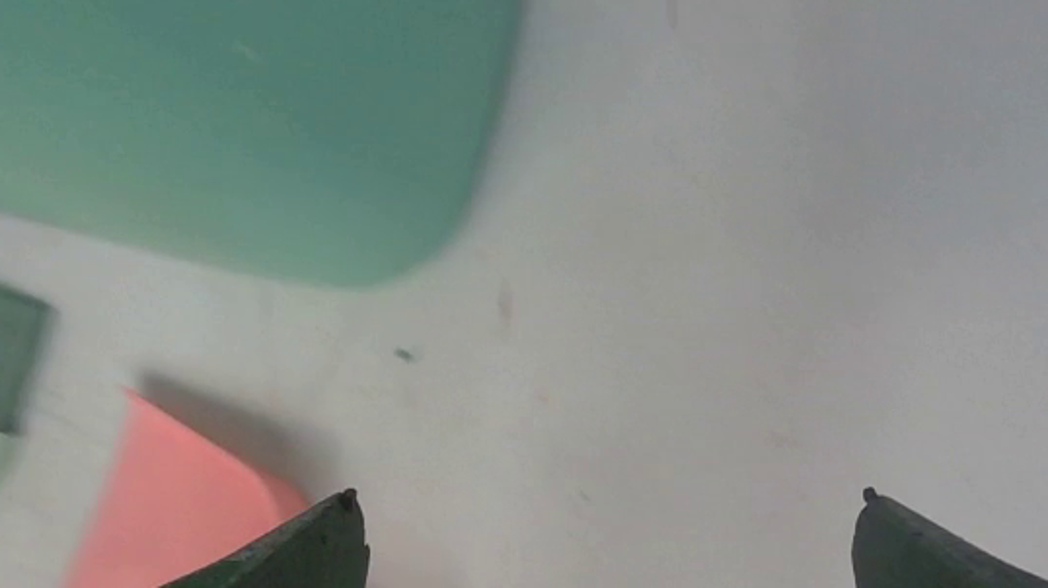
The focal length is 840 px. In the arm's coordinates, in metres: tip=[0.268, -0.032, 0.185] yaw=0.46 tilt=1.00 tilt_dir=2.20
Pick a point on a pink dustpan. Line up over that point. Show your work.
Pink dustpan: at (189, 503)
Where the gripper would land: (728, 498)
Gap right in the picture ≈ -0.246 m
Gap up in the picture ≈ -0.003 m
Picture right, in the arm's axes = (cos(yaw), sin(yaw)) = (cos(0.46), sin(0.46)) = (0.896, 0.444)
Picture up, in the arm's axes = (-sin(yaw), cos(yaw)) = (-0.444, 0.896)
Move = gap right · picture right + gap up · picture up = -0.246 · (0.896, 0.444) + (-0.003) · (-0.444, 0.896) = (-0.219, -0.112) m
Target = tip + move = (0.268, -0.032) + (-0.219, -0.112) = (0.049, -0.144) m
Length of the move = √((-0.219)² + (-0.112)²) = 0.246 m
Lined up already (within 0.02 m)? 0.246 ≥ 0.02, so no
